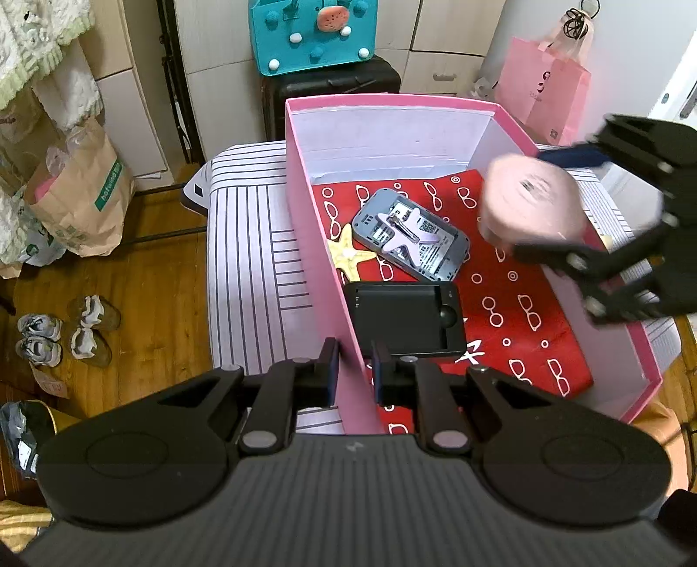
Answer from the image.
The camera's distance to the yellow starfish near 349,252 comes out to 269 mm.
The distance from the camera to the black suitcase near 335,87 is 717 mm.
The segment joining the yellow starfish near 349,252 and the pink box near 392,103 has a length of 132 mm.
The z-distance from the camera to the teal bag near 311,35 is 612 mm.
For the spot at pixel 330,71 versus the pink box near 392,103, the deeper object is the spot at pixel 330,71.
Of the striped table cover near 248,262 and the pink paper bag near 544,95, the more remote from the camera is the pink paper bag.
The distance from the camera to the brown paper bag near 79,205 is 634 mm.
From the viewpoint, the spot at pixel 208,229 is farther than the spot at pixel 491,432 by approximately 223 mm.
